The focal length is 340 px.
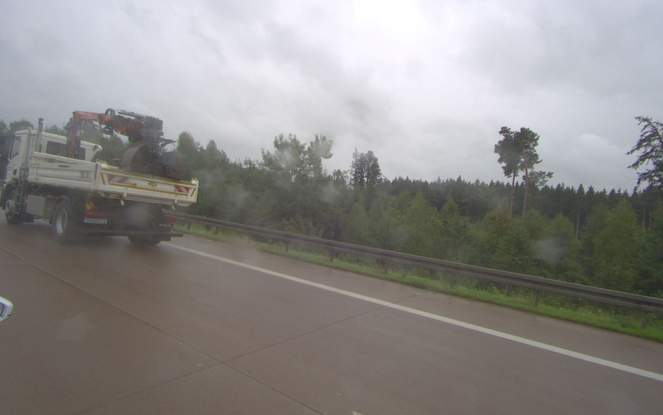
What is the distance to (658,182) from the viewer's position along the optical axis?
60.4 m

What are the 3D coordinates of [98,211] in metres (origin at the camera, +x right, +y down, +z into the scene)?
(-4.83, -0.11, 7.03)

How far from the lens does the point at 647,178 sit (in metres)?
60.5

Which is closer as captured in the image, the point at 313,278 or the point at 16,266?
the point at 16,266

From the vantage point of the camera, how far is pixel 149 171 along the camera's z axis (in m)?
7.33

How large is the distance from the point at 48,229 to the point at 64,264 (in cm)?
388

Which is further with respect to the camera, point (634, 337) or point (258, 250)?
point (258, 250)

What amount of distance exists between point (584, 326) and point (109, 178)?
34.4ft

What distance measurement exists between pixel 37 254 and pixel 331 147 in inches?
1179

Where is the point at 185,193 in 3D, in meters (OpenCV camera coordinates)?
(-3.59, -0.54, 8.26)

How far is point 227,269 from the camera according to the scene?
8452 mm

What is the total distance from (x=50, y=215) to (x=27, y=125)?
2.74 metres

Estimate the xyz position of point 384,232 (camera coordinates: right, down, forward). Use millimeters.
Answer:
(5607, 1597, 36809)

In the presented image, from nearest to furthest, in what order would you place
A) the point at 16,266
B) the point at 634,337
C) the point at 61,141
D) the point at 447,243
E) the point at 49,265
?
1. the point at 16,266
2. the point at 49,265
3. the point at 634,337
4. the point at 61,141
5. the point at 447,243

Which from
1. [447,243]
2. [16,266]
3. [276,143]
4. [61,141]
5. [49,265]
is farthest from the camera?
[276,143]

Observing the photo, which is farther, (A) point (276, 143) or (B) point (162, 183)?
(A) point (276, 143)

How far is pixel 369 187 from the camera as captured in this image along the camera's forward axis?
177 ft

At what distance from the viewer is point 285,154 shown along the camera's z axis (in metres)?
34.8

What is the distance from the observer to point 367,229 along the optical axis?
3881cm

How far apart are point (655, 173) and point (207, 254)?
7762 cm

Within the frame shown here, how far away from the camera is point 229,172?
8.74 meters

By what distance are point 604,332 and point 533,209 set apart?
31735 millimetres

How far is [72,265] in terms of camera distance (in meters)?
6.41
